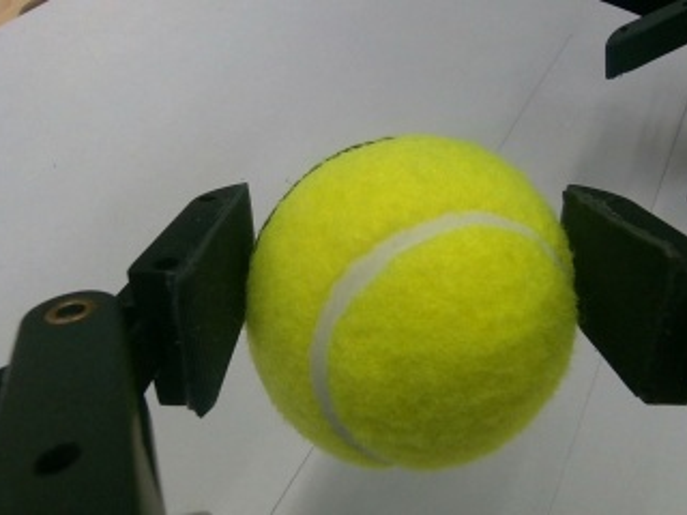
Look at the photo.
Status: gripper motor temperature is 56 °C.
Compute the depth of the point at (220,365) in camera coordinates. Roughly is fine.
That's 91 millimeters.
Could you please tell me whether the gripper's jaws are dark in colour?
Yes, the gripper's jaws are dark, close to black.
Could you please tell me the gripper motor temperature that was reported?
The reported gripper motor temperature is 56 °C.
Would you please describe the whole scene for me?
A bright yellow tennis ball with a pale curved seam sits between two dark gripper jaws. Behind it is a plain, pale surface with a few thin lines running across it.
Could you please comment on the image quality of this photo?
Fairly clear, slightly soft and grainy.
